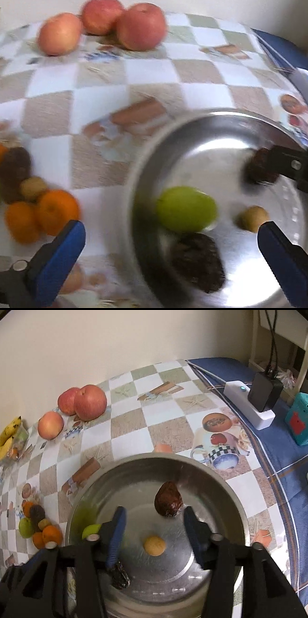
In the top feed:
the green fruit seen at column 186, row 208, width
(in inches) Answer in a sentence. Measured across, the green fruit seen at column 186, row 208 comes to 1.9 in.
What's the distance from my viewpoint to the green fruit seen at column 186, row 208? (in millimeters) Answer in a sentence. From the viewpoint of this photo, the green fruit seen at column 186, row 208 is 153 mm away.
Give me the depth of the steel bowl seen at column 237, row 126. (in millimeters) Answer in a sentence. The steel bowl seen at column 237, row 126 sits 218 mm from the camera.
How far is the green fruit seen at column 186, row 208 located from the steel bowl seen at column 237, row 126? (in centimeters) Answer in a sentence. distance from the green fruit seen at column 186, row 208 to the steel bowl seen at column 237, row 126 is roughly 11.7 cm
